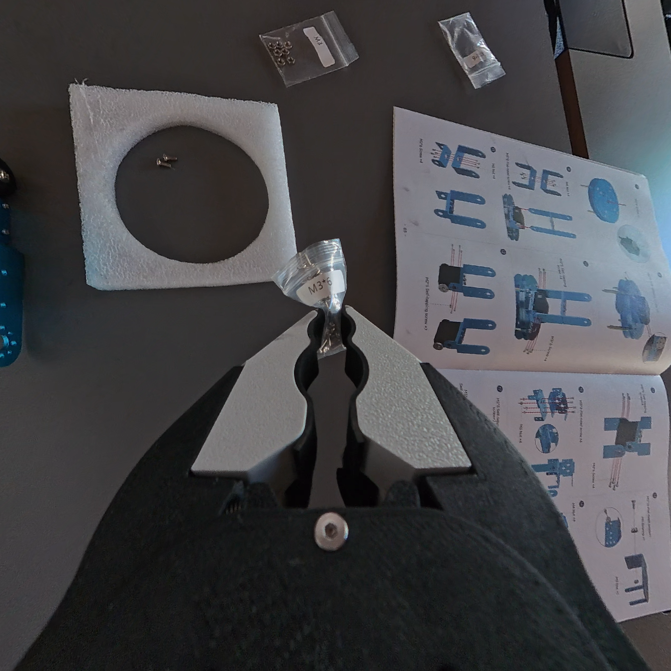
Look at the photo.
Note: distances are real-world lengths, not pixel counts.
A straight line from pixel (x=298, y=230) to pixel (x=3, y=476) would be 21.5 cm long.
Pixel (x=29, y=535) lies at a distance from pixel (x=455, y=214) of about 33.7 cm.
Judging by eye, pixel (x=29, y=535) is 14.8 cm from the camera.
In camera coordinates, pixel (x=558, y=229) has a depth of 24.9 cm.
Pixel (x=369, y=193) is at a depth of 21.3 cm.
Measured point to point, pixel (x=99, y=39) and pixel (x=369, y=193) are 19.3 cm apart.
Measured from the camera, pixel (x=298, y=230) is 19.8 cm away.
